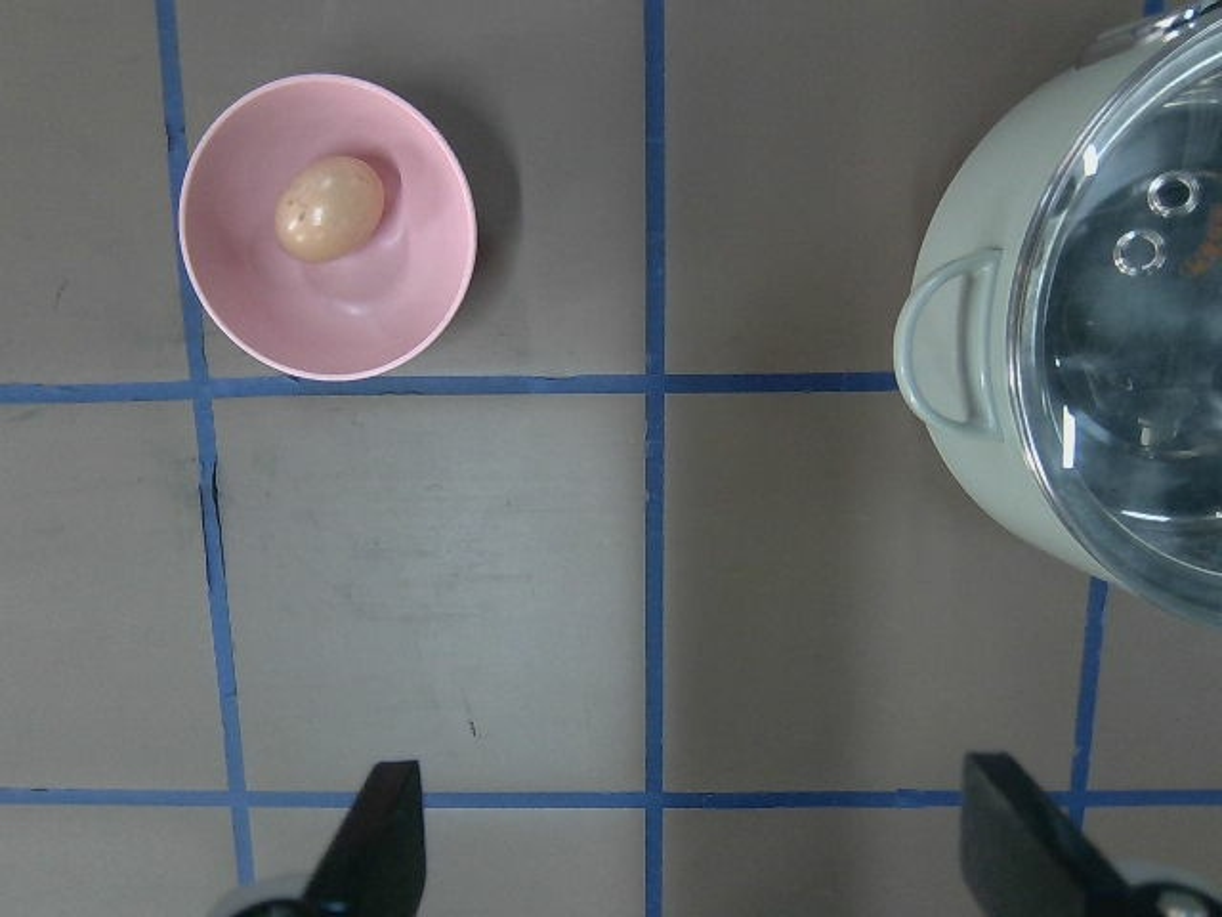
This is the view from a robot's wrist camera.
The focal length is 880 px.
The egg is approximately 5.7 cm in width.
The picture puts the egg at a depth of 42.6 cm.
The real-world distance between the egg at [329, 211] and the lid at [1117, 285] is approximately 37.4 cm.
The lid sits 40.9 cm from the camera.
